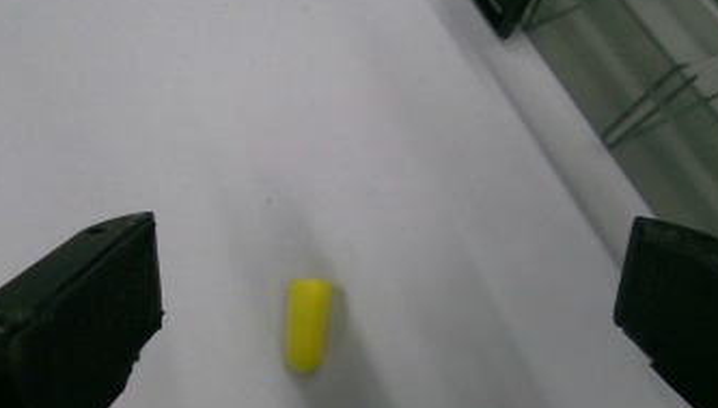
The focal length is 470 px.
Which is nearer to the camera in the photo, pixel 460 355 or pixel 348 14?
pixel 460 355

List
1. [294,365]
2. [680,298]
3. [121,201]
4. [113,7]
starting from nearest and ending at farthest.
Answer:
[680,298] < [294,365] < [121,201] < [113,7]

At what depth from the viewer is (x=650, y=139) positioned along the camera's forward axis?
12.8 centimetres

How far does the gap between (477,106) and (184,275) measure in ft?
0.352

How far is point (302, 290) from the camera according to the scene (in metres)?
0.128

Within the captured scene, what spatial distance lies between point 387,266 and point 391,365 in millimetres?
28

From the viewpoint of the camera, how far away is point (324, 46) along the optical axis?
0.163 metres

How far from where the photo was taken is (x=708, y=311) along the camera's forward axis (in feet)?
0.232

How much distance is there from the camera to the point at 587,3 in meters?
0.125

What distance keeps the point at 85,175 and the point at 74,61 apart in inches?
1.82

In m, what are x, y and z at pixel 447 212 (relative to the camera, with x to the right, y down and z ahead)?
(0.027, 0.003, 0.145)

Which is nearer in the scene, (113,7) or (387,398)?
(387,398)

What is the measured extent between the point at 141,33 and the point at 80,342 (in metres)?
0.140

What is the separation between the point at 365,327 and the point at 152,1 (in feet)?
0.467

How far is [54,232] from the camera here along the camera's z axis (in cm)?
14.7

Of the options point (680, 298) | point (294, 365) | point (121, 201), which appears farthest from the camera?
point (121, 201)

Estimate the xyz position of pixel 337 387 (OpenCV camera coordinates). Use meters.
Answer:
(-0.006, 0.051, 0.132)

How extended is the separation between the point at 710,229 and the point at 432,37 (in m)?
0.099

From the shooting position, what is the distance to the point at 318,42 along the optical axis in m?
0.164

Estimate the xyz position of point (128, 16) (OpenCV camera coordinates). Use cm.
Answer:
(-8.7, -7.1, 17.0)

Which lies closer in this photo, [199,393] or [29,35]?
[199,393]

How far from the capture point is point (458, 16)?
0.164 metres

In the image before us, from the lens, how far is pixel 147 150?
0.506 ft
